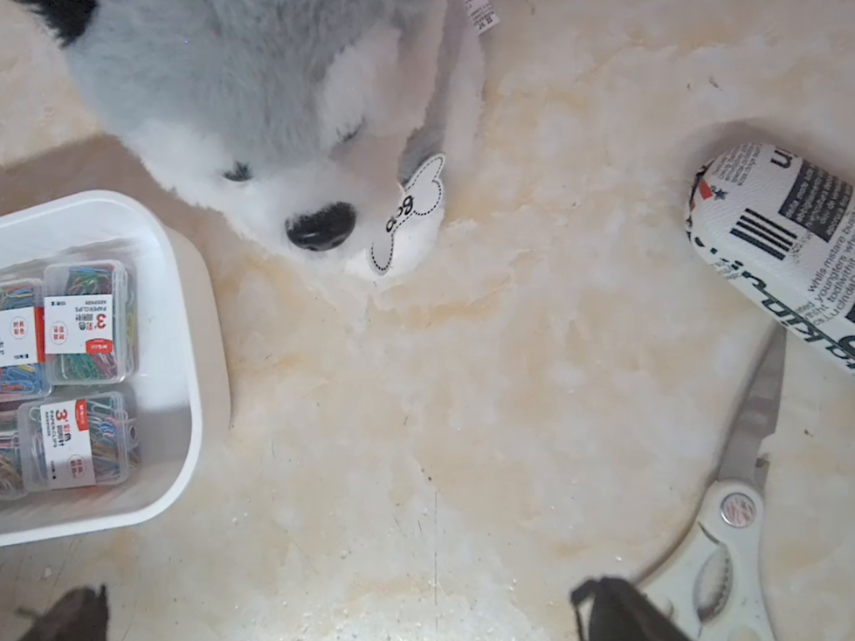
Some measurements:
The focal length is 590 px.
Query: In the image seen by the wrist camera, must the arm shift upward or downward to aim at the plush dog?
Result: up
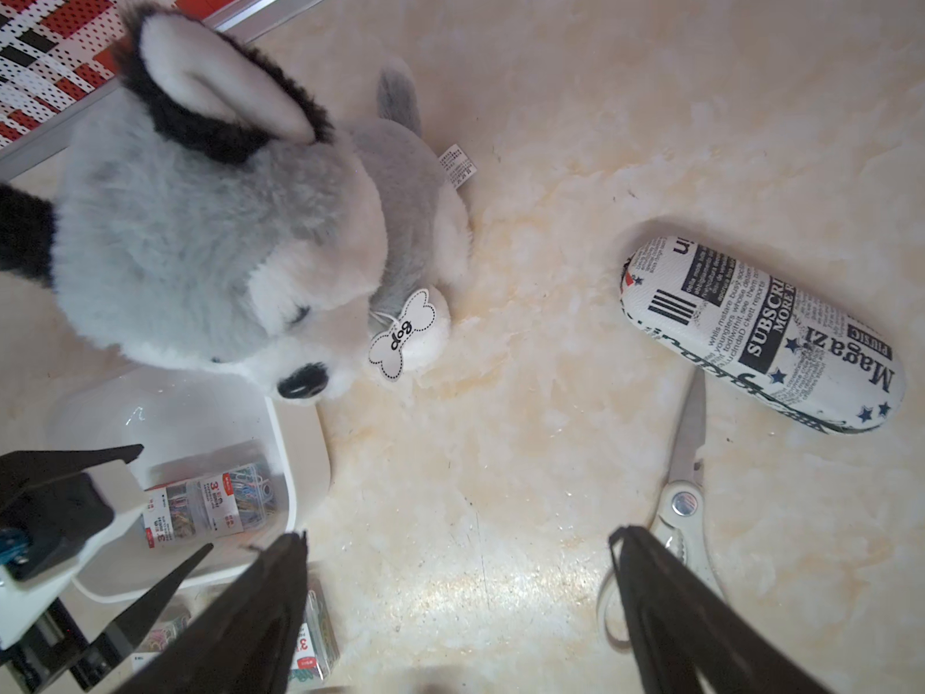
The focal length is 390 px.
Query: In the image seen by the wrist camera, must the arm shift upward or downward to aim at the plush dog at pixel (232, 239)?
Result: up
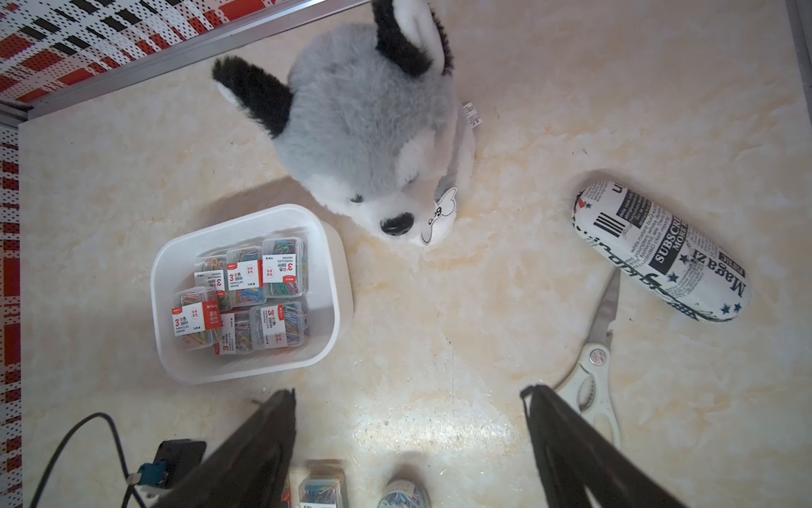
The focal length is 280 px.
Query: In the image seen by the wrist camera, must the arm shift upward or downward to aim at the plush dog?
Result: up
